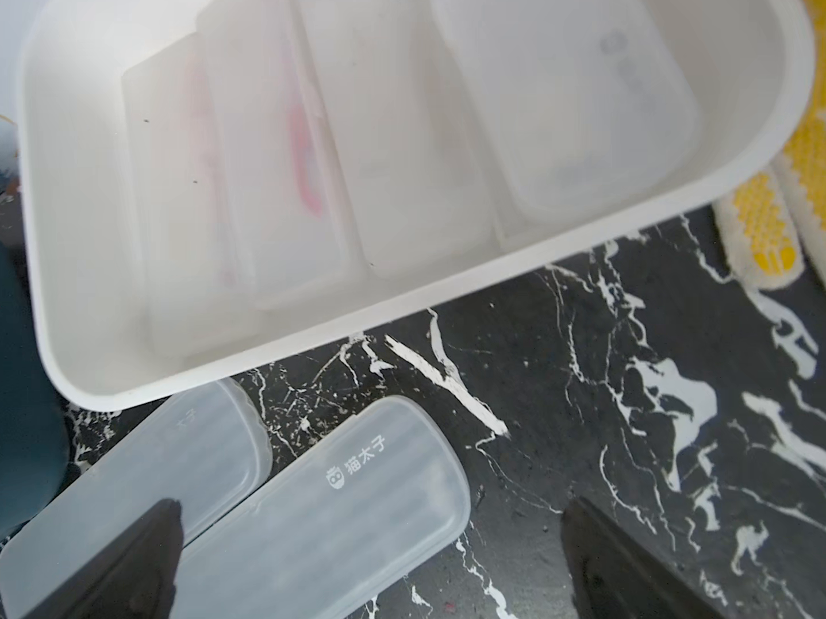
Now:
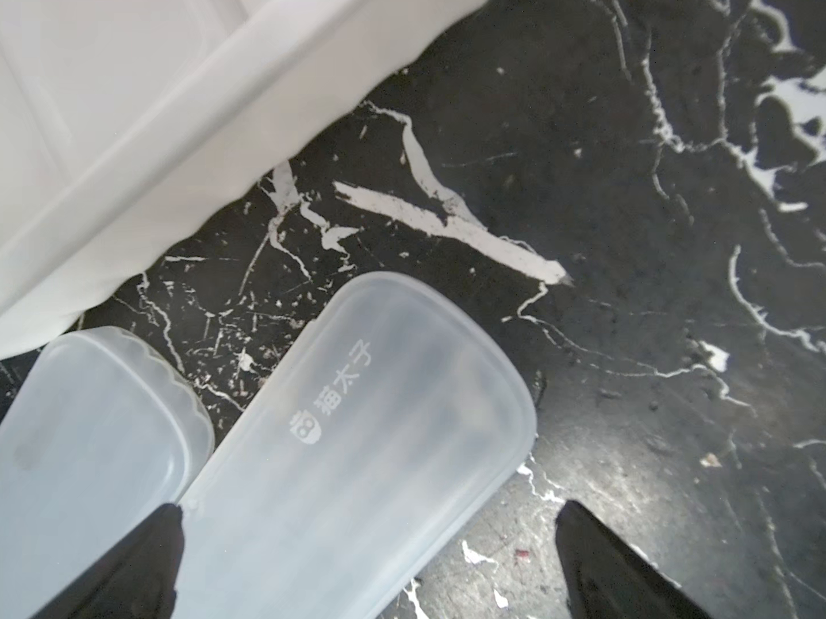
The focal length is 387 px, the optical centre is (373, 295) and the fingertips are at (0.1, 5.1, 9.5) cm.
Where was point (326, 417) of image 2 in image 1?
[349, 475]
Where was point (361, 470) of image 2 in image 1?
[360, 515]
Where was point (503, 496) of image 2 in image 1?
[445, 561]
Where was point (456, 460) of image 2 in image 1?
[418, 526]
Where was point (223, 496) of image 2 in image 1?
[272, 506]
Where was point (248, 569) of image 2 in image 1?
[272, 561]
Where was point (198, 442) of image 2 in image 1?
[264, 466]
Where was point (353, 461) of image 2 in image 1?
[356, 508]
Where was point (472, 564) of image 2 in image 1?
[415, 604]
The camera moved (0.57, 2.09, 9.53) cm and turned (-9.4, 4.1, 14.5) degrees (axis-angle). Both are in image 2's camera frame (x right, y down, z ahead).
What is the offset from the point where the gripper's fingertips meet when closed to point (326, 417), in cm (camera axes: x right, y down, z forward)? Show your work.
Same point in image 1: (349, 475)
Lens distortion: small, but non-square pixels can throw off triangulation
Depth ≈ 13.1 cm
Right of the camera ≈ -1.6 cm
Down from the camera ≈ 3.9 cm
Offset = (right, down, depth) - fingertips = (-1.6, 3.9, 13.1) - (0.1, 5.1, 9.5) = (-1.7, -1.2, 3.6) cm
Is that point where the fingertips would close? no
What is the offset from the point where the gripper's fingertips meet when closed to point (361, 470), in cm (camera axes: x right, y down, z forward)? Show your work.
Same point in image 1: (360, 515)
Lens distortion: small, but non-square pixels can throw off triangulation
Depth ≈ 13.3 cm
Right of the camera ≈ -0.4 cm
Down from the camera ≈ 5.6 cm
Offset = (right, down, depth) - fingertips = (-0.4, 5.6, 13.3) - (0.1, 5.1, 9.5) = (-0.5, 0.5, 3.8) cm
Is that point where the fingertips would close? no
